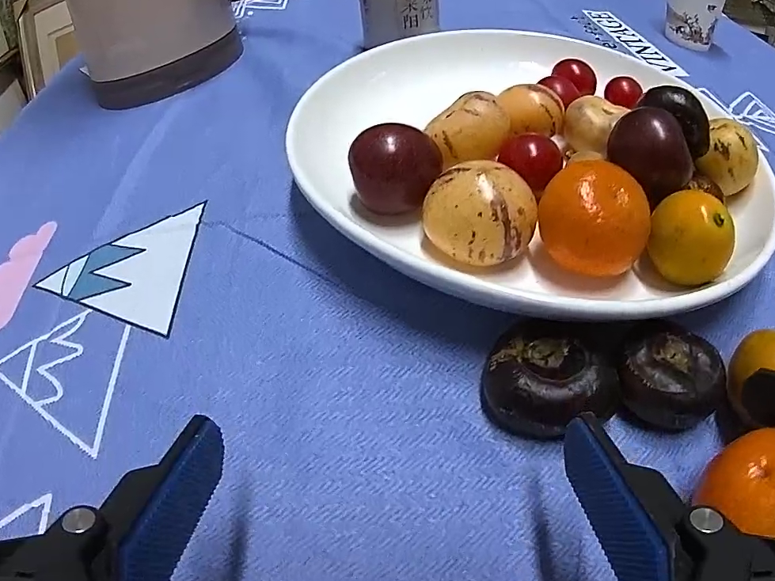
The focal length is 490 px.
Operator: Give me the range from the camera to the orange fruit at 592,212. (Unit: cm)
Robot: 16.3
Operator: Does the dark round fruit at 394,162 fit in 2 cm of space side to side? Answer yes or no.
Robot: No
Operator: How far does the dark round fruit at 394,162 lie from the point of view of this shot, in cm?
Robot: 19.1
